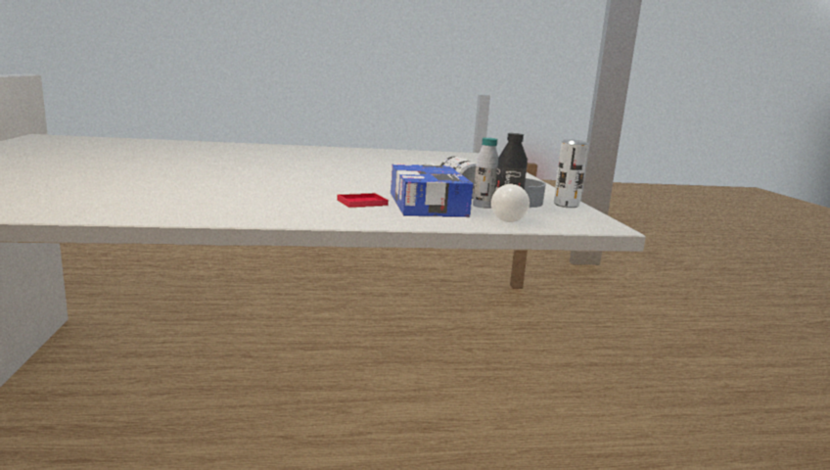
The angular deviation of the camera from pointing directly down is 74 degrees.
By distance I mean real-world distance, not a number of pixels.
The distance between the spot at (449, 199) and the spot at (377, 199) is 17.0 cm.
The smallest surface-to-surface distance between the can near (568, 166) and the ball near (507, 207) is 16.3 cm.
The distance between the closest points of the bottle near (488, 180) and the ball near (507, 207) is 6.6 cm.
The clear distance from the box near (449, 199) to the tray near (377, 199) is 1.7 cm.
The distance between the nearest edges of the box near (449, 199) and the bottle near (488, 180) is 3.1 cm.
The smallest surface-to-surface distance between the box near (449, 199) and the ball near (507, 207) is 3.5 cm.
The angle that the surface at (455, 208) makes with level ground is 90 degrees.
